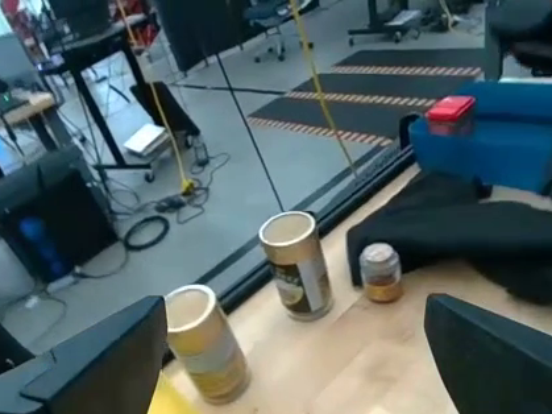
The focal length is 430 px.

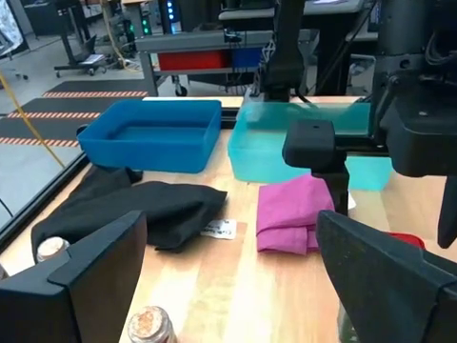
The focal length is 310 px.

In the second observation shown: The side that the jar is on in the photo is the left.
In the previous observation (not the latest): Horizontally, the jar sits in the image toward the right.
